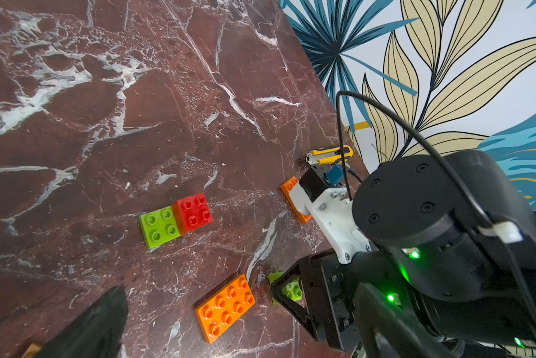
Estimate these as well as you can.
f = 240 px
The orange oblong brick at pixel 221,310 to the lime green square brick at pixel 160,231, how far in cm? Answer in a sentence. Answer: The estimated distance from the lime green square brick at pixel 160,231 to the orange oblong brick at pixel 221,310 is 10 cm.
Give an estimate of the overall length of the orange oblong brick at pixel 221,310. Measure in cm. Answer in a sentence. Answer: The longest visible dimension of the orange oblong brick at pixel 221,310 is 6 cm.
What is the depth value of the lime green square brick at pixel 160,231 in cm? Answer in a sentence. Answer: The estimated depth of the lime green square brick at pixel 160,231 from the camera is 24 cm.
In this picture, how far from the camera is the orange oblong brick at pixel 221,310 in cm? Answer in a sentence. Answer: Relative to the camera, the orange oblong brick at pixel 221,310 sits at a depth of 25 cm.
